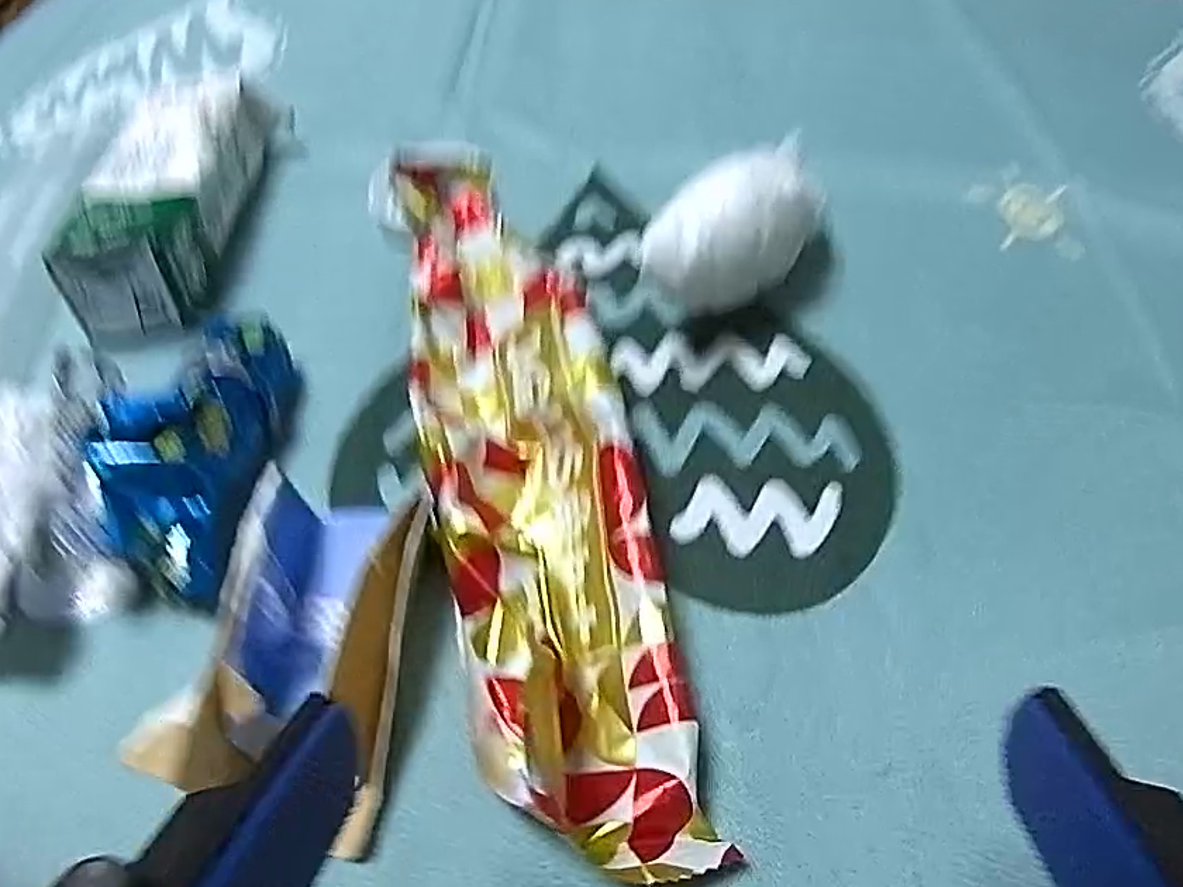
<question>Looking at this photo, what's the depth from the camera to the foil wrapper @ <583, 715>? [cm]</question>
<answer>17.7cm</answer>
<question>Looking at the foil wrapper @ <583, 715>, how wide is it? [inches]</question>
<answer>1.9in</answer>
